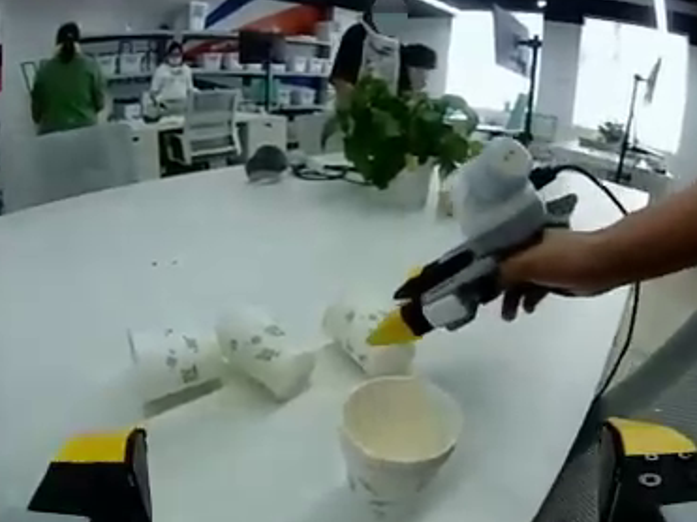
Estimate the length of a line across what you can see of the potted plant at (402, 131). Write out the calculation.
Physical size ≈ 25.0 cm
Edge pixels: (360, 174), (435, 98)
Apparent size = √((435 - 360)² + (174 - 98)²) = 107 px
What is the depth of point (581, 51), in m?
4.69
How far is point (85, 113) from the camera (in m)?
1.77
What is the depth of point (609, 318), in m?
0.52
